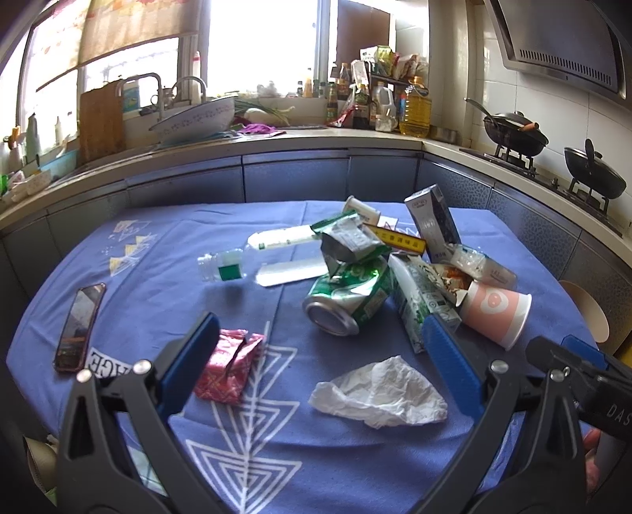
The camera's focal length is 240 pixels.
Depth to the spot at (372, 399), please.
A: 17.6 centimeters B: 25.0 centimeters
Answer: A
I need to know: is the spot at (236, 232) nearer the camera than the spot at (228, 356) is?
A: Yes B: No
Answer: B
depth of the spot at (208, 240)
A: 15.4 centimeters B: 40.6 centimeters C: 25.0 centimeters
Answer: B
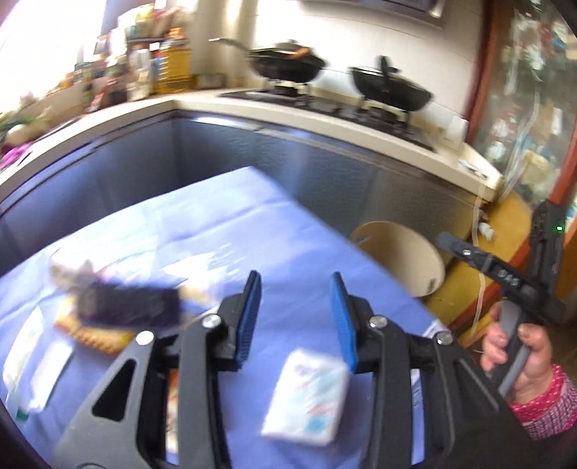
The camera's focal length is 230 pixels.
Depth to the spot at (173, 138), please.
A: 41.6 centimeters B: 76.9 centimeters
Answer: B
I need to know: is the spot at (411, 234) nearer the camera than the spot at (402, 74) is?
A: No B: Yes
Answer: B
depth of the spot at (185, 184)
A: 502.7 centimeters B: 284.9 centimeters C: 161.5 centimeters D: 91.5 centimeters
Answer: D
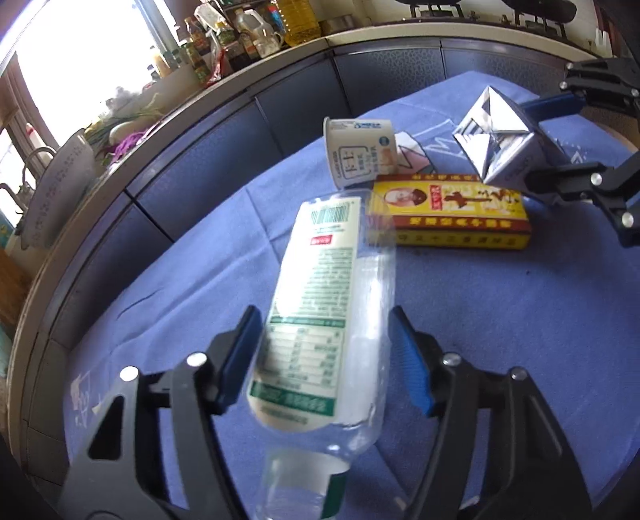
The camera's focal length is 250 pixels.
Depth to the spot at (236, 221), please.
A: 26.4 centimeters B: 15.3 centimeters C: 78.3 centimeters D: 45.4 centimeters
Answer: A
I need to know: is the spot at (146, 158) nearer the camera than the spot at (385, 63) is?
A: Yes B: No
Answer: A
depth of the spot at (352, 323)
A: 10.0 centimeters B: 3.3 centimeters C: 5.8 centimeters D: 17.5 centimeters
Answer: A
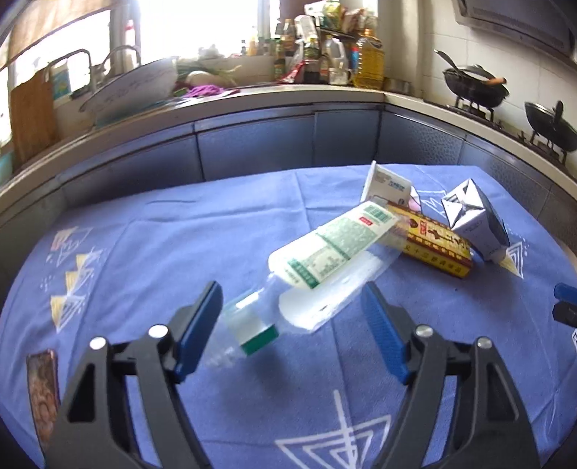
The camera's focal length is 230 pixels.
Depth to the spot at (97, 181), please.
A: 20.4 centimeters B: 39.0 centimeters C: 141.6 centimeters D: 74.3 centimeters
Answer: B
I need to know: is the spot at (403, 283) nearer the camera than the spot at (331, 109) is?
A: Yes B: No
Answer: A
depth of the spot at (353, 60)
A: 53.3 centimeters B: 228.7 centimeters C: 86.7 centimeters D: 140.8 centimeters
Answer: C
